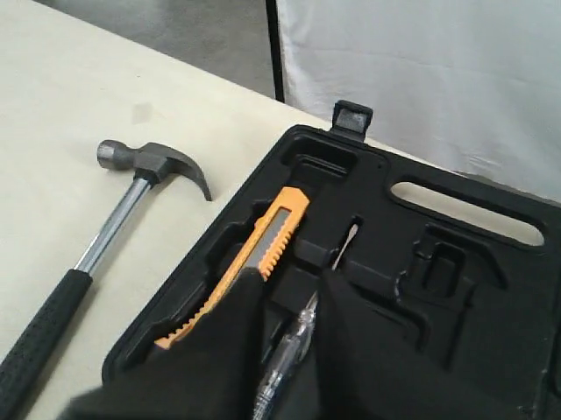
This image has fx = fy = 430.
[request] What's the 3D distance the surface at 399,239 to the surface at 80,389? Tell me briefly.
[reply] Approximately 19.6 cm.
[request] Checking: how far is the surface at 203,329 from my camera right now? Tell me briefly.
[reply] 8.2 cm, roughly.
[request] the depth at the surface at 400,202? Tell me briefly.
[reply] 26.4 cm from the camera.
